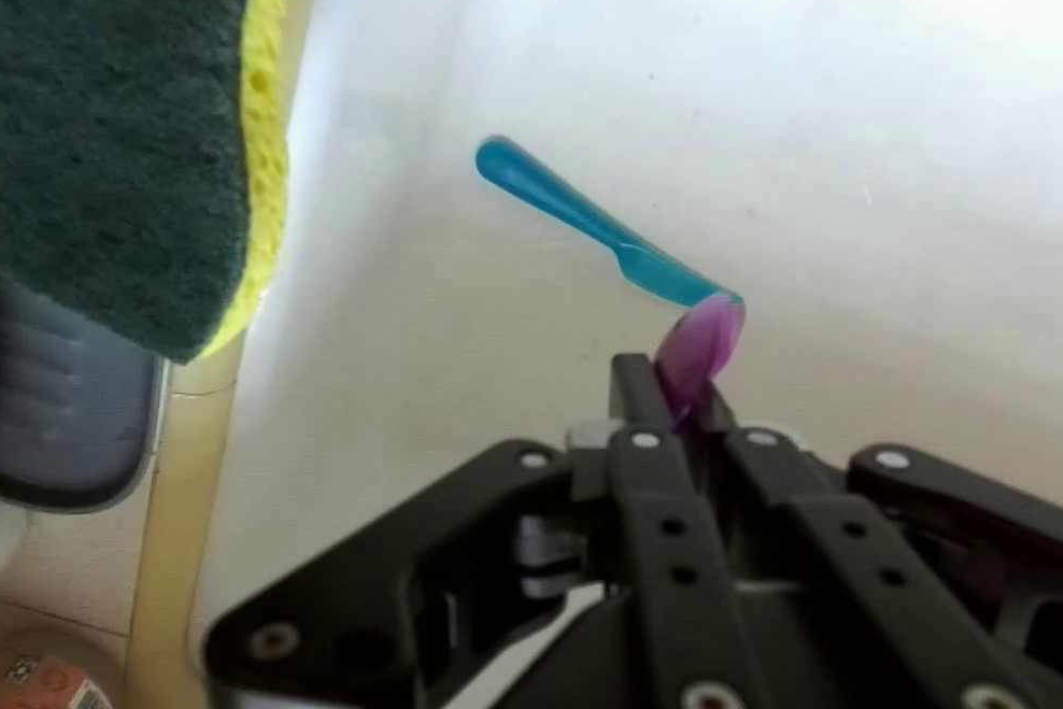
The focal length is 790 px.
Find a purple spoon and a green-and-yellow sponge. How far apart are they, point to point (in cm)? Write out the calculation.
Purple spoon: pixel (702, 339), depth ≈ 15.9 cm
Green-and-yellow sponge: pixel (118, 22), depth ≈ 16.2 cm
Gap across the image ≈ 13.6 cm
Depth gap = 16.2 - 15.9 = 0.3 cm
Total distance = sqrt(gap across the image^2 + depth gap^2) = sqrt(13.6^2 + 0.3^2) = 13.6 cm
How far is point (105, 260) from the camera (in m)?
0.18
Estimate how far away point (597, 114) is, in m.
0.41
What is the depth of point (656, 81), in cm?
39.6
